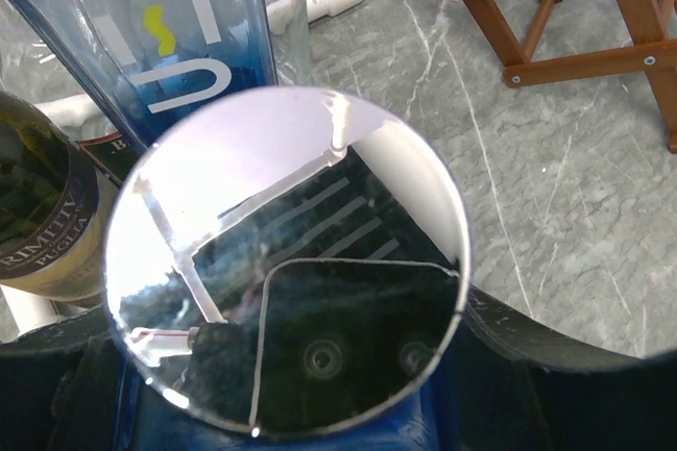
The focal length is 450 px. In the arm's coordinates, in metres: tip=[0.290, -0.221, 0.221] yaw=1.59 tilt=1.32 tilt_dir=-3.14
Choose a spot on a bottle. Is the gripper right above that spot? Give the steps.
Bottle: at (6, 195)
Going straight down, the gripper lands at: (323, 256)
Gap right in the picture: about -0.124 m
Gap up in the picture: about 0.028 m
Picture right, in the arm's axes = (cos(yaw), sin(yaw)) = (cos(1.59), sin(1.59)) = (-0.019, 1.000)
Picture up, in the arm's axes = (-sin(yaw), cos(yaw)) = (-1.000, -0.019)
Move = gap right * picture right + gap up * picture up = -0.124 * (-0.019, 1.000) + 0.028 * (-1.000, -0.019) = (-0.026, -0.125) m
Target = tip + move = (0.290, -0.221) + (-0.026, -0.125) = (0.264, -0.346) m
Length of the move = sqrt((-0.026)^2 + (-0.125)^2) = 0.128 m
Lined up (within 0.02 m)? 0.128 >= 0.02, so no
